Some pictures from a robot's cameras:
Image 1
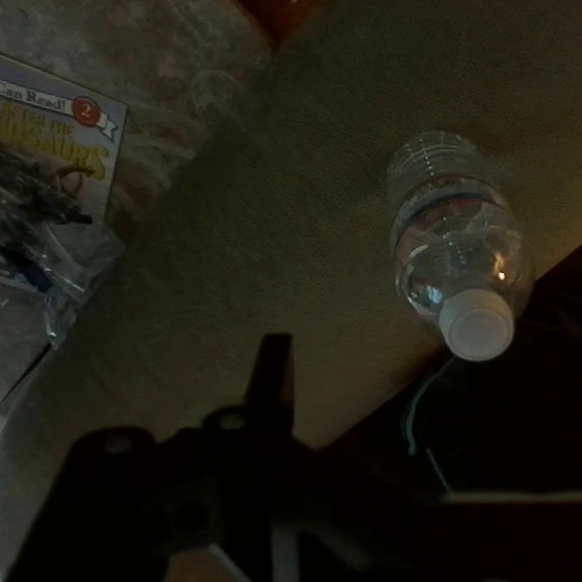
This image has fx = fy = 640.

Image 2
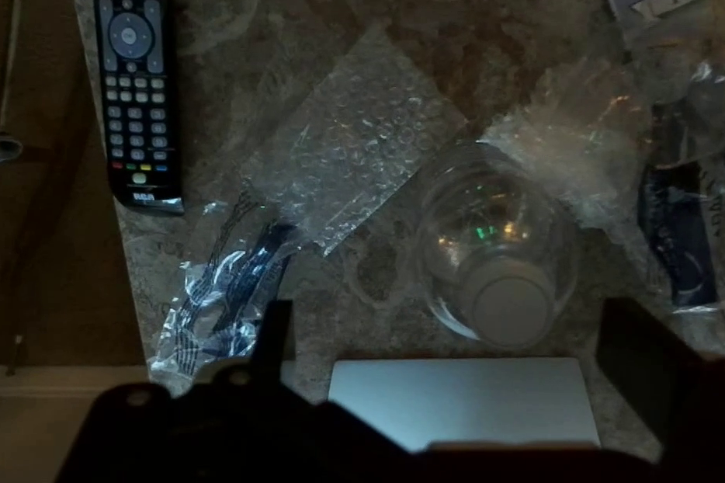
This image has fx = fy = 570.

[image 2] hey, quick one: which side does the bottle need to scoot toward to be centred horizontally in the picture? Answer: Left.
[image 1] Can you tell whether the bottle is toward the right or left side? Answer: Right.
